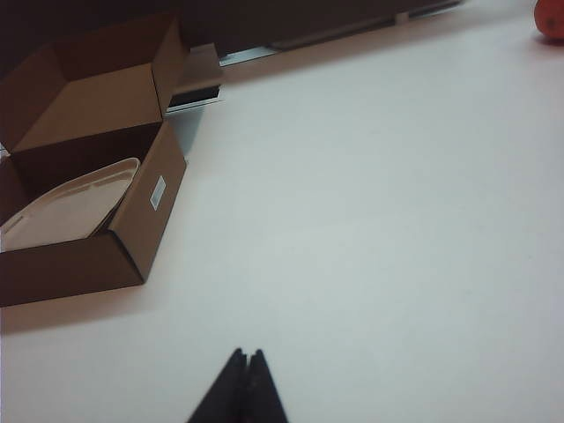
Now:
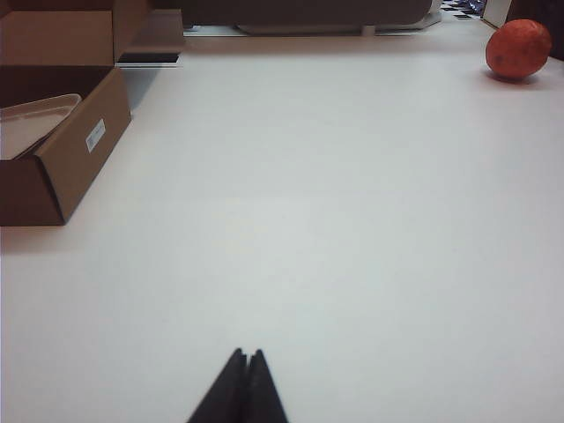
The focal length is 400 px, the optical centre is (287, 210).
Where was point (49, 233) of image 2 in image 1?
[133, 294]
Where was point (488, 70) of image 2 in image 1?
[540, 35]
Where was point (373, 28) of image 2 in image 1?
[406, 14]
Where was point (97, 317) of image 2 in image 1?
[186, 373]
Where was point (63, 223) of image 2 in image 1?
[143, 282]
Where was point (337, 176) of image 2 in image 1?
[392, 191]
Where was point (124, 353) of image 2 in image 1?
hidden
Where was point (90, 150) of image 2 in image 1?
[155, 207]
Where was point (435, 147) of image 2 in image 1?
[493, 138]
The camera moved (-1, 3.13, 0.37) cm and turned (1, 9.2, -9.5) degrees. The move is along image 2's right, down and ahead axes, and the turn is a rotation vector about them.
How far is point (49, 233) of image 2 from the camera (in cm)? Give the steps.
In image 1: (133, 294)
Lens distortion: small
Corrected for the turn = (133, 294) rotated by (-1, -9.2, 9.5) degrees = (39, 274)
Disparity in y = 274 − 233 = 41 px
Pixels from centre = 274 − 210 = 64 px
Depth = (focal length × move down − pixels from centre × move ahead) ÷ disparity = (400 × 3.13 − 64 × 0.37) ÷ 41 = (1252 − 23.68) ÷ 41 = 1228.32 ÷ 41 = 30.0 cm
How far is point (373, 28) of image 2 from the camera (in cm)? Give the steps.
In image 1: (406, 14)
Lens distortion: small
Corrected for the turn = (406, 14) rotated by (-1, -9.2, 9.5) degrees = (367, 46)
Disparity in y = 46 − 28 = 18 px
Pixels from centre = 46 − 210 = -164 px
Depth = (focal length × move down − pixels from centre × move ahead) ÷ disparity = (400 × 3.13 − (-164) × 0.37) ÷ 18 = (1252 − (-60.68)) ÷ 18 = 1312.68 ÷ 18 = 72.9 cm
